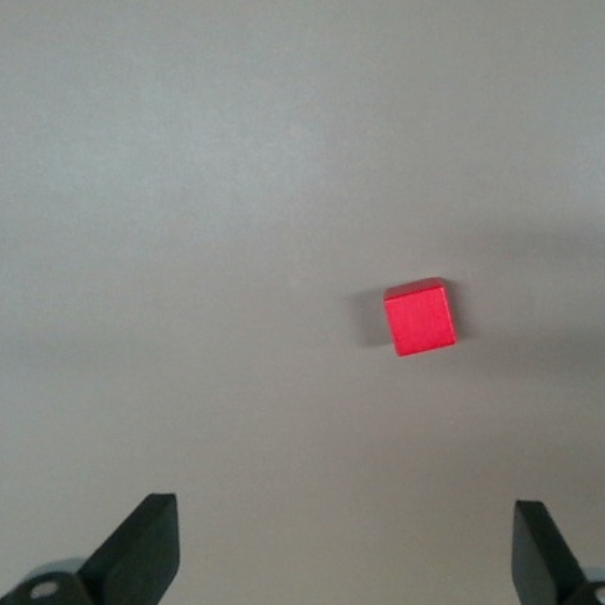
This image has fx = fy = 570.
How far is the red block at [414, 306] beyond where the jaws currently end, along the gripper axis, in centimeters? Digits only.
29.8
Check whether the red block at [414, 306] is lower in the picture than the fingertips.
no
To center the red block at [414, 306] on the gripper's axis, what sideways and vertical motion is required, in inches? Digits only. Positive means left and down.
[-1.4, -1.8]
